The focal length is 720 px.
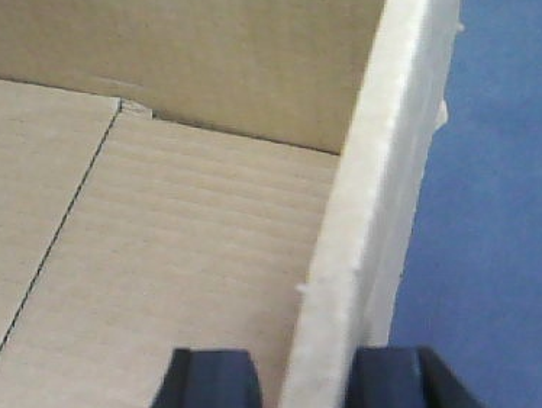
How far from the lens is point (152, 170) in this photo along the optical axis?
344mm

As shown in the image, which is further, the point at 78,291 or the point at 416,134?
the point at 78,291

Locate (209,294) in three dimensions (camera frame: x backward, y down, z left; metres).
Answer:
(-0.311, 0.039, 0.027)

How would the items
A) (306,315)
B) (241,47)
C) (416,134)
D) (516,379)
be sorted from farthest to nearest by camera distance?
(516,379) → (241,47) → (416,134) → (306,315)

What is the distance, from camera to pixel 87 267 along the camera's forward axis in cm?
31.9

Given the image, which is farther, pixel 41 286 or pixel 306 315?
pixel 41 286

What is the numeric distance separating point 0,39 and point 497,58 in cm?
41.0

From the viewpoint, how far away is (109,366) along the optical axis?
11.72 inches

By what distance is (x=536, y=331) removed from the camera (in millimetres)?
471

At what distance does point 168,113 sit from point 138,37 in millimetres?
53

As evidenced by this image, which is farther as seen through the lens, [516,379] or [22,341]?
[516,379]

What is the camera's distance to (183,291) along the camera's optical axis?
12.27 inches

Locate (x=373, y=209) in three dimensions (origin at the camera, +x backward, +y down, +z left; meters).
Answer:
(-0.099, 0.001, -0.014)

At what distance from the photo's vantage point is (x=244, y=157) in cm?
34.8

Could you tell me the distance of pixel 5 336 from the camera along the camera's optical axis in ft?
1.019

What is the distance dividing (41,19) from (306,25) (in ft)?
0.413

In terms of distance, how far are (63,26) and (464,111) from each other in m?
0.339

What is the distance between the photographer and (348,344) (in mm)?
93

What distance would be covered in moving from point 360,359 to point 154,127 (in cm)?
27.1

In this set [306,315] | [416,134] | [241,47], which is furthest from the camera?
[241,47]

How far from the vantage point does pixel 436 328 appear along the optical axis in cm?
44.9

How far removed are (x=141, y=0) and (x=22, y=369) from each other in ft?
0.518

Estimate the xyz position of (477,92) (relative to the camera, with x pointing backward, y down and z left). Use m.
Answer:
(-0.575, -0.090, -0.166)
